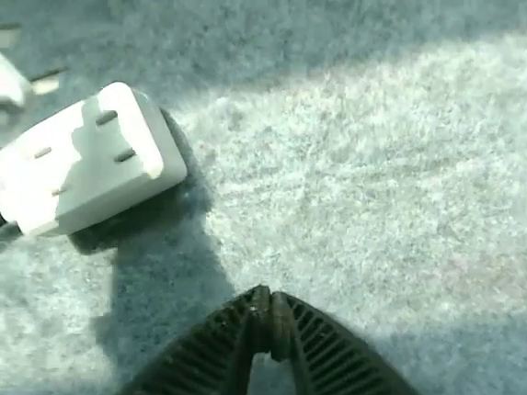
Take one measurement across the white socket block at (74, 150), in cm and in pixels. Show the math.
Actual span ~ 3.4 cm
Opposite edges: (56, 113), (108, 218)
Span in pixels = sqrt((108 - 56)**2 + (218 - 113)**2) = 117 px
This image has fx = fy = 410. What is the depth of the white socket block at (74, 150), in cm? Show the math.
Depth = focal length * actual span / span in pixels = 410 * 3.4 / 117 = 11.9 cm
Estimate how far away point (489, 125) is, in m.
0.133
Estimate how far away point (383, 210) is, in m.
0.135
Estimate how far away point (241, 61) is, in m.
0.137
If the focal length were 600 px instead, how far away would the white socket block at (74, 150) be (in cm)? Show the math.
Depth = focal length * actual span / span in pixels = 600 * 3.4 / 117 = 17.4 cm
